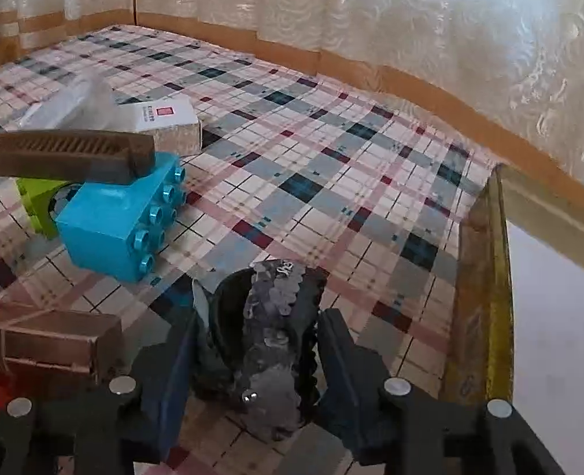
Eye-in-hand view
Can you tell how far the point at (161, 114) is from the camera?
21 cm

Give the range difference of the gold-rimmed box at (493, 291) relative to the surface at (136, 407).
7 cm

Which object, the surface at (337, 299) or the surface at (24, 359), has more distance to the camera?
the surface at (337, 299)

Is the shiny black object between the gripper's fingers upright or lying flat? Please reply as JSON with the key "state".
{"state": "upright"}

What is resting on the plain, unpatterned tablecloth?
The cloth is checked, not plain; several objects rest on it.

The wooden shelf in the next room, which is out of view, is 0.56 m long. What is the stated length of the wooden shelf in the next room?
0.56 m

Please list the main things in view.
Bright blue studded block, shiny black object, brown bar, white box, gold-rimmed box, checked cloth, gripper fingers

